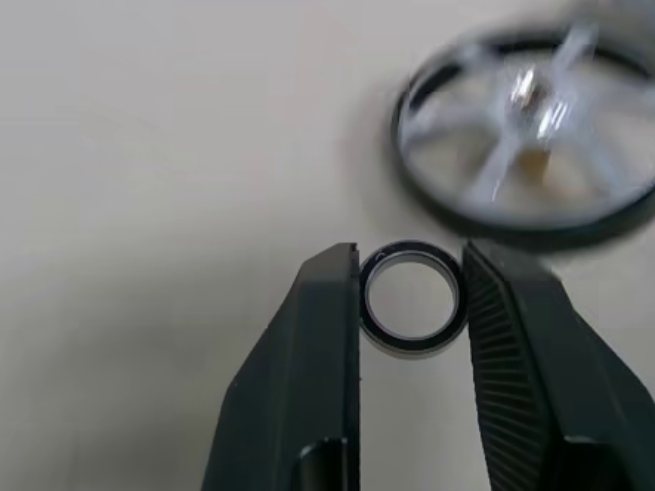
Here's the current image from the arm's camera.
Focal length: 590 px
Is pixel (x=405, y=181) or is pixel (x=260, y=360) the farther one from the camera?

Pixel (x=405, y=181)

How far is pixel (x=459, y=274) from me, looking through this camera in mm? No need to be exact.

94mm

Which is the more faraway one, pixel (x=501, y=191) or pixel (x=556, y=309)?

Pixel (x=501, y=191)

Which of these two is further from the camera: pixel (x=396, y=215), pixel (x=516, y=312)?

Pixel (x=396, y=215)

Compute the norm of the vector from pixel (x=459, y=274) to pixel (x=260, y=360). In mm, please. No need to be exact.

38mm

